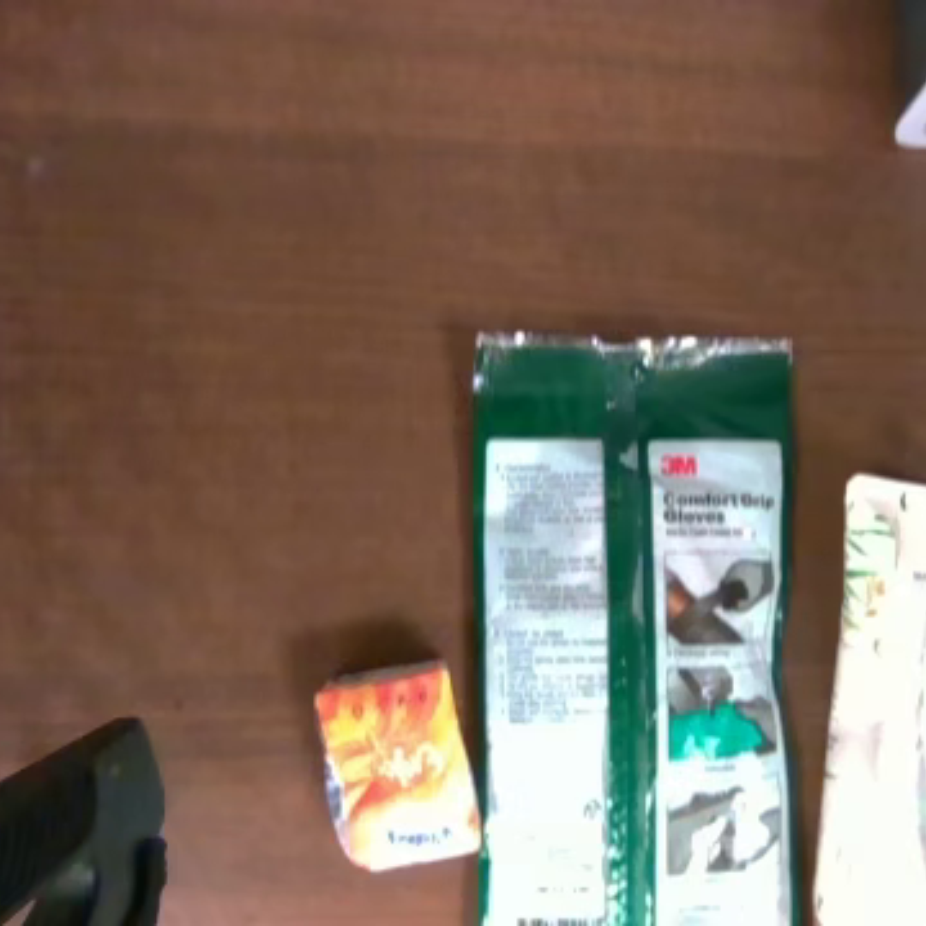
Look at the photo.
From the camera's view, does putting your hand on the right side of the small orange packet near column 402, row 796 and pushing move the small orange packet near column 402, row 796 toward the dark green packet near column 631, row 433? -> no
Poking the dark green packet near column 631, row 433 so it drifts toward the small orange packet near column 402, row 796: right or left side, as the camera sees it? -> right
